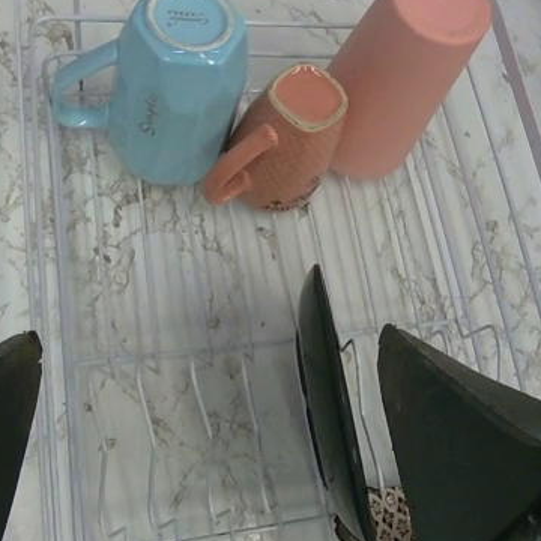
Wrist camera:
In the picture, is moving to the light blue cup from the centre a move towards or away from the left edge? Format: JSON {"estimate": "towards"}
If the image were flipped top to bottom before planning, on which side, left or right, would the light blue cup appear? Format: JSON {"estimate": "left"}
